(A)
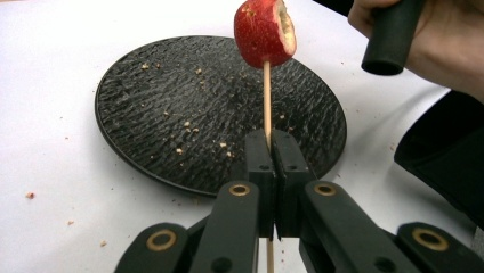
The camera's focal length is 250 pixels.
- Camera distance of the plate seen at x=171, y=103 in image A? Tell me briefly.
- The depth is 21.1 cm.
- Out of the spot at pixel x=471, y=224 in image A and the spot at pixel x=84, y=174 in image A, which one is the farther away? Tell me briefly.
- The spot at pixel x=471, y=224 in image A, it's more distant.
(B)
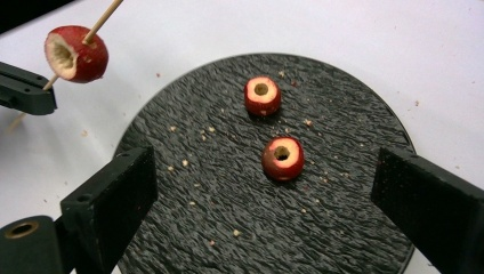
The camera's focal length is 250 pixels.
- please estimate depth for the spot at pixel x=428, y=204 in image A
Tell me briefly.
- I'd estimate 19.6 cm.
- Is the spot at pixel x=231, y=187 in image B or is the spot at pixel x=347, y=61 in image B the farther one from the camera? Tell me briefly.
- The spot at pixel x=347, y=61 in image B.
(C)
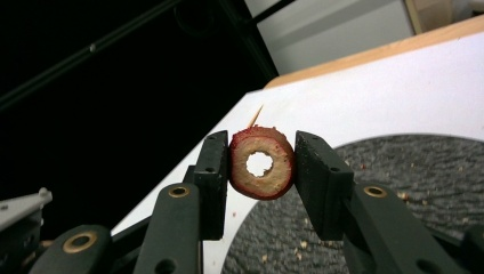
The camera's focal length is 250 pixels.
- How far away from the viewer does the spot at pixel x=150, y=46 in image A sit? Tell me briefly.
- 24.7 cm from the camera.
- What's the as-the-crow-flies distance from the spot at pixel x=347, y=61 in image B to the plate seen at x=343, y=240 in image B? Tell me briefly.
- My estimate is 16.8 cm.
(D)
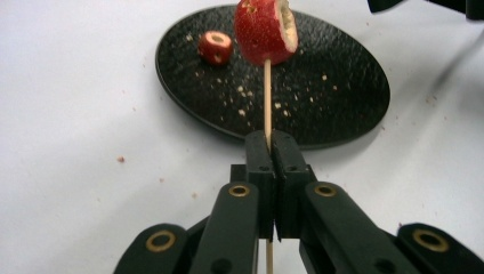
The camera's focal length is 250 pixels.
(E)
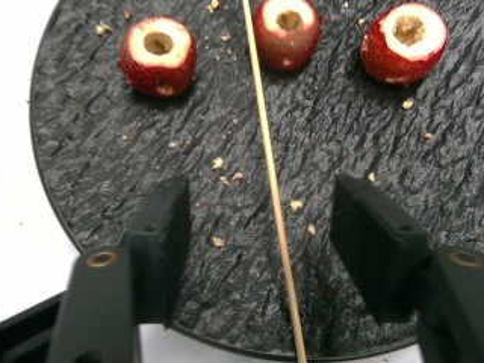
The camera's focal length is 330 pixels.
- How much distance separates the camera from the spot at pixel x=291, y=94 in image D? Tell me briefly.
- It's roughly 21.5 cm from the lens.
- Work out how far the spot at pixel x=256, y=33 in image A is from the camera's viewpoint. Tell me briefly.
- I'd estimate 9.8 cm.
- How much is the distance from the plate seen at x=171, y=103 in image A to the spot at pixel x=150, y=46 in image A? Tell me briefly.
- Roughly 7.8 cm in a straight line.
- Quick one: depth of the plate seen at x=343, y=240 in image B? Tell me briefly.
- 14.0 cm or so.
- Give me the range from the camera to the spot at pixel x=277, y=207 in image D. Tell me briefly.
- The camera is 7.7 cm from the spot at pixel x=277, y=207 in image D.
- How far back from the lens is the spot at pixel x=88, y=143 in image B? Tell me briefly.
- About 22.8 cm.
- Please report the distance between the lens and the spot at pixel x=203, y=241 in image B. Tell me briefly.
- It's roughly 15.4 cm from the lens.
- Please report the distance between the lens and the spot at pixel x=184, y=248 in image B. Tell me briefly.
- That's 15.2 cm.
